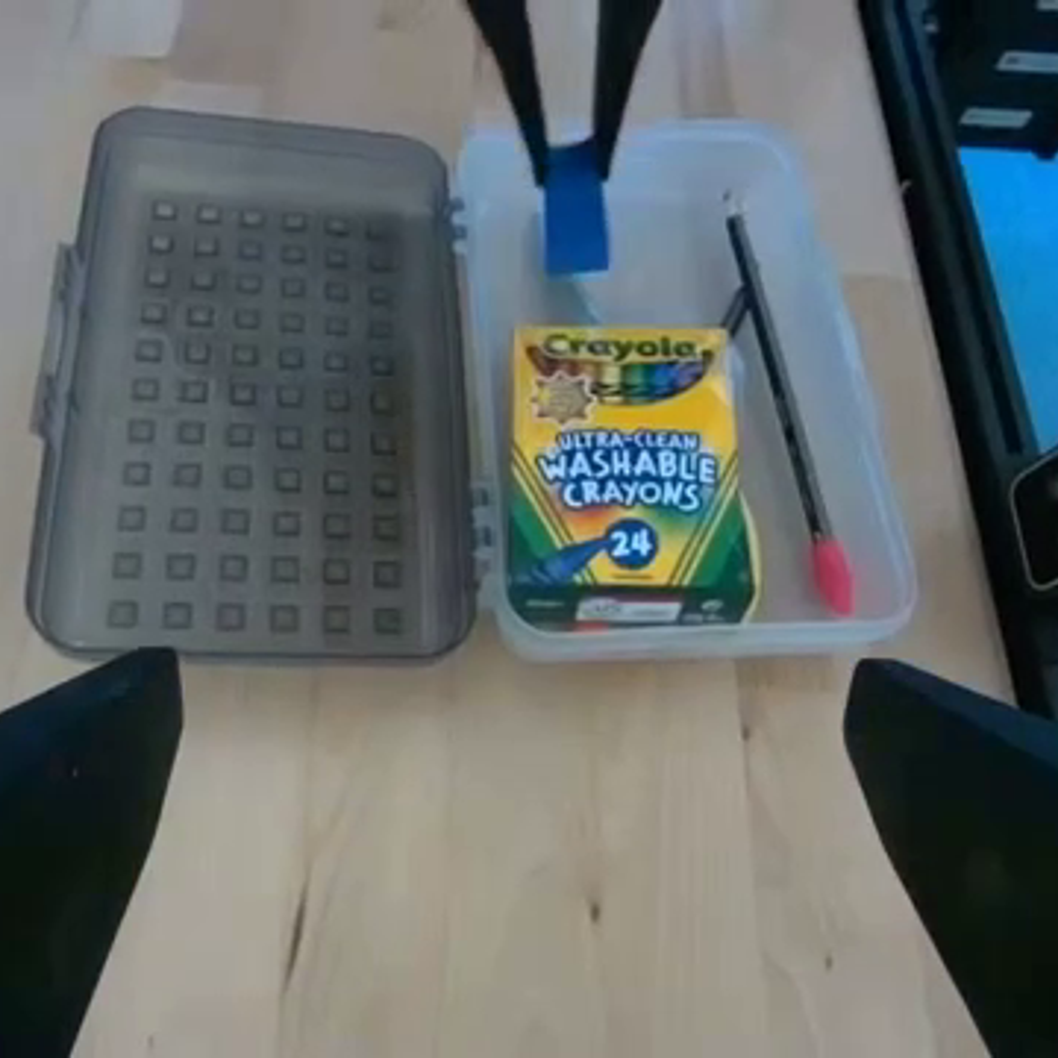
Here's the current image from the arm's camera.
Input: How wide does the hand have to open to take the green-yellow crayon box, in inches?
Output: 3 in.
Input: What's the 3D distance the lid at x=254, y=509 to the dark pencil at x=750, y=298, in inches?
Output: 8 in.
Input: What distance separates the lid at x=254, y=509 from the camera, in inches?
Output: 13 in.
